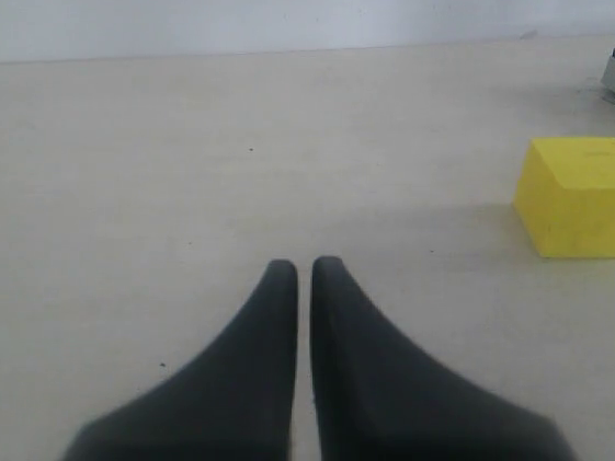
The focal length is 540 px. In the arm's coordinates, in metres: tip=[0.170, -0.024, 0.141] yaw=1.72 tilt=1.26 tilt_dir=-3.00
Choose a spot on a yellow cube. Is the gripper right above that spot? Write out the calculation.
Yellow cube: at (585, 197)
Where the gripper would land: below the picture
Gap right in the picture ≈ 0.179 m
Gap up in the picture ≈ 0.187 m
Picture right, in the arm's axes = (cos(yaw), sin(yaw)) = (cos(1.72), sin(1.72)) = (-0.149, 0.989)
Picture up, in the arm's axes = (-sin(yaw), cos(yaw)) = (-0.989, -0.149)
Move = gap right × picture right + gap up × picture up = 0.179 × (-0.149, 0.989) + 0.187 × (-0.989, -0.149) = (-0.212, 0.149) m
Target = tip + move = (0.170, -0.024) + (-0.212, 0.149) = (-0.042, 0.125) m
Distance to move = √((-0.212)² + 0.149²) = 0.259 m
Lined up (within 0.02 m)? 0.259 ≥ 0.02, so no
